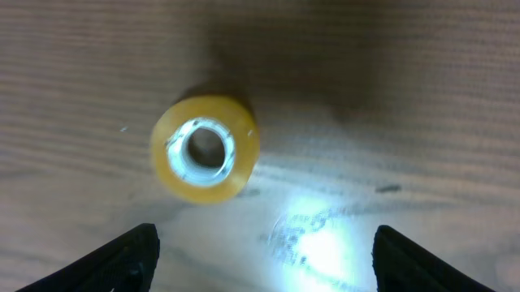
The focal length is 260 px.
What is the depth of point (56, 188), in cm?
17.2
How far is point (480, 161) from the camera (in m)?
0.137
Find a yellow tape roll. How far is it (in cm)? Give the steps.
Position in the image: (206, 186)
Edge pixels: (151, 149), (258, 149)
Size in the image = 258 − 151 = 107 px
Physical size ≈ 5.6 cm
Depth = focal length × physical size / size in the image = 260 × 5.6 / 107 = 13.6 cm
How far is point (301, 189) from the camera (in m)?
0.152
